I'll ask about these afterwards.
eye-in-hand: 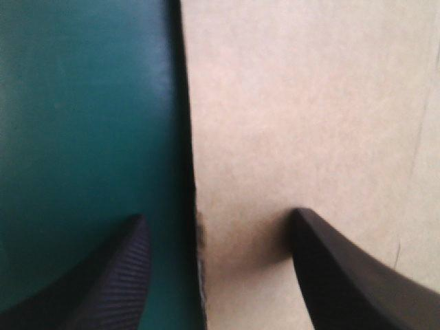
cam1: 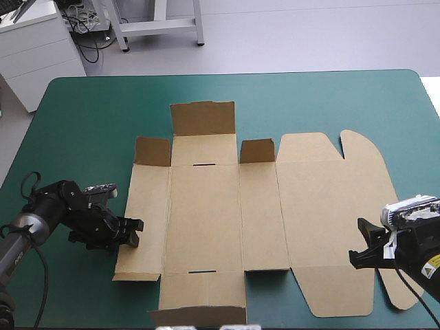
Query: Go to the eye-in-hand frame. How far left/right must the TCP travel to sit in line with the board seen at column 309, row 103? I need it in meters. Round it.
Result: Taken left-right from the claw, the board seen at column 309, row 103 is located 0.03m to the right.
